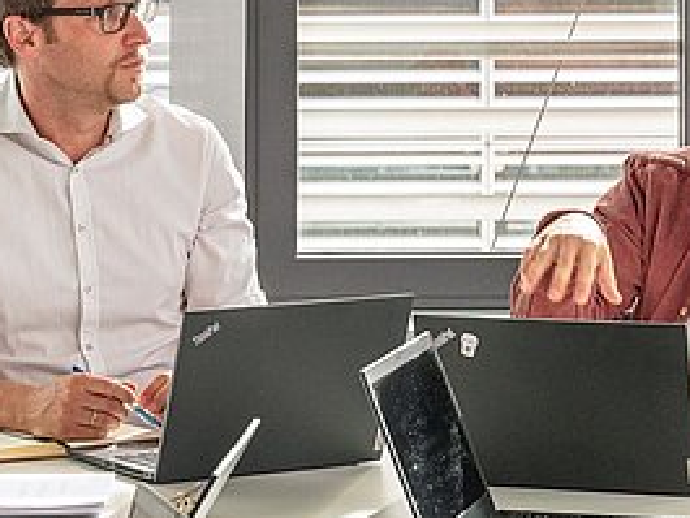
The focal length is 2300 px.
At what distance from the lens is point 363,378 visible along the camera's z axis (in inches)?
114

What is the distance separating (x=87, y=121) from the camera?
3940 mm

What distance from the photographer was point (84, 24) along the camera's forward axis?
3896 millimetres

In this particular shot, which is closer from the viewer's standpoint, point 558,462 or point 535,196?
point 558,462

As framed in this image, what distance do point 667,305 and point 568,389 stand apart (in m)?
0.80

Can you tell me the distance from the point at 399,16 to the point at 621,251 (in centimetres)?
98

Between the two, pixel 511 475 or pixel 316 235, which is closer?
pixel 511 475

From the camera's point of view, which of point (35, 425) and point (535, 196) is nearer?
point (35, 425)

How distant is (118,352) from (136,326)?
0.18ft

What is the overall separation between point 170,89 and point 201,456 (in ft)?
5.25

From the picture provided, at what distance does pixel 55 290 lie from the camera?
3.86m

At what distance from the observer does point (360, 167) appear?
4.64 metres

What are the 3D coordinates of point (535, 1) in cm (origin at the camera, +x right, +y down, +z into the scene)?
(37, -51, 465)

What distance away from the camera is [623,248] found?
151 inches

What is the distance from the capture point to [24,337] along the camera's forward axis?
12.7ft

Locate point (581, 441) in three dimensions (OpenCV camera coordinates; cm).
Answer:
(31, 24, 306)

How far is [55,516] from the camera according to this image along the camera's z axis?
2789 millimetres

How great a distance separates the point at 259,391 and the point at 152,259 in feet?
3.19

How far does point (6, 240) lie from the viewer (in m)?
3.85

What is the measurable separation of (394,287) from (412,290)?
0.04 m

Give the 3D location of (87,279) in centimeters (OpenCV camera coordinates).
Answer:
(-43, 3, 387)
